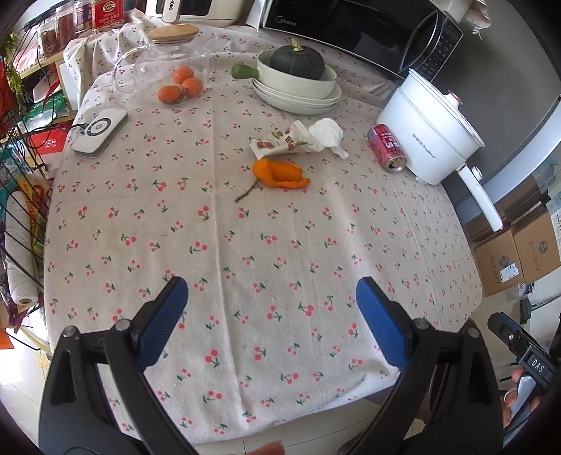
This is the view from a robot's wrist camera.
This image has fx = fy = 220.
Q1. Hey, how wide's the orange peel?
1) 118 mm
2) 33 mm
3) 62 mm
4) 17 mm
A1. 2

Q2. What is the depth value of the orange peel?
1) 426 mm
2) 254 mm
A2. 2

